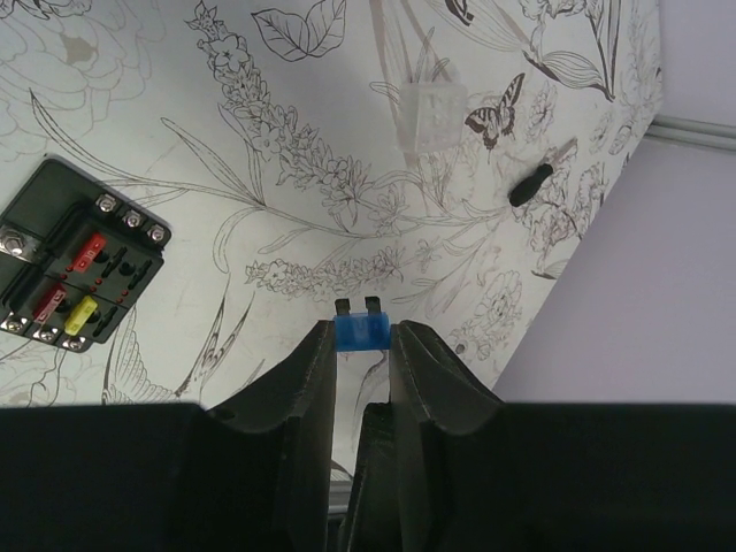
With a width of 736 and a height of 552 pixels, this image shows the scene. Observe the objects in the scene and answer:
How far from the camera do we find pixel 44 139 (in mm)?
206

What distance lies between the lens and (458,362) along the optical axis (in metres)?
0.17

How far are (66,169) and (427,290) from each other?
13.20 inches

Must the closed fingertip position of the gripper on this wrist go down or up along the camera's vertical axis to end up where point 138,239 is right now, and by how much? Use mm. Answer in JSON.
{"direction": "up", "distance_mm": 38}

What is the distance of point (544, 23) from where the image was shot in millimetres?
423

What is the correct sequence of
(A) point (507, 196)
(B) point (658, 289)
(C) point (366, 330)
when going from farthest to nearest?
(B) point (658, 289)
(A) point (507, 196)
(C) point (366, 330)

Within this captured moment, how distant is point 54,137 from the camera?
8.21 inches

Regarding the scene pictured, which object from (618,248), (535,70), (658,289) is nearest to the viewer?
(535,70)

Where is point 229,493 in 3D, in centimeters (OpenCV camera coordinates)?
(-1.3, 2.0, 4.2)

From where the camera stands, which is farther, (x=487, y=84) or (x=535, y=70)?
(x=535, y=70)

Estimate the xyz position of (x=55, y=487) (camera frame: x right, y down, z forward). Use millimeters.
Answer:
(-22, 14, 31)

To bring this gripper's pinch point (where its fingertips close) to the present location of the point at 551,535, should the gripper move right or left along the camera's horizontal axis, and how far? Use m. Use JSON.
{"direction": "right", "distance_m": 0.018}

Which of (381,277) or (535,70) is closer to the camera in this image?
(381,277)

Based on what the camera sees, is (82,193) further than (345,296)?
No

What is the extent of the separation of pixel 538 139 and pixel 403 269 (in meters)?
0.23

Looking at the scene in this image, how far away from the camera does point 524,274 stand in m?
0.61

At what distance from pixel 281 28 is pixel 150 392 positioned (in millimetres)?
243

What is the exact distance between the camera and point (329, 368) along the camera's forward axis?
10.1 cm

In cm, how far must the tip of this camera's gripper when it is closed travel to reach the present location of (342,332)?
0.3

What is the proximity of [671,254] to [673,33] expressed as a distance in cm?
30.6

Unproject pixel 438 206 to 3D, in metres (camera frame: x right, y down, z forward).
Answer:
(0.066, -0.067, 0.426)

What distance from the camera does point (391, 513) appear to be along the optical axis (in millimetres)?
170

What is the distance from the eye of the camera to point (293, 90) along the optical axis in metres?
0.28

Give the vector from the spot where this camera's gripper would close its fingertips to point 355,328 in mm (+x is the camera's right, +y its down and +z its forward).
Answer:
(2, -1, 0)

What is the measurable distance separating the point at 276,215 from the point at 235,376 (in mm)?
128

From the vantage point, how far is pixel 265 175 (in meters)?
0.29

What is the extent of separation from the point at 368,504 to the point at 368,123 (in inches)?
10.14
